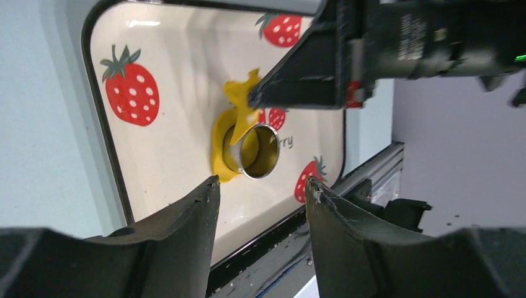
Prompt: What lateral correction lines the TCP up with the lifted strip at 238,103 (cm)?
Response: Approximately 2.3 cm to the left.

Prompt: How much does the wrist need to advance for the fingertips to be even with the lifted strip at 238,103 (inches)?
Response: About 4.3 in.

